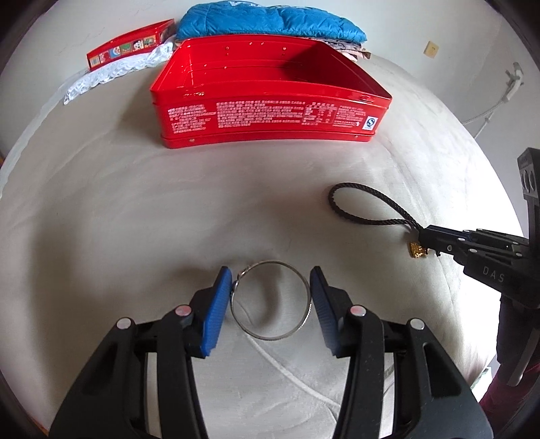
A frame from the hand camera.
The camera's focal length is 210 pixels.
The z-distance from the camera to the spot at pixel x=273, y=335 is 12 centimetres.
The estimated distance from the spot at pixel x=289, y=294 to the spot at pixel x=354, y=63 is 31 centimetres.
The camera depth at the spot at pixel x=138, y=290 is 12 centimetres.
From the viewpoint of this photo, the spot at pixel x=236, y=240 is 15 centimetres away.
Measured from the camera, the spot at pixel x=232, y=342 is 12 centimetres away.
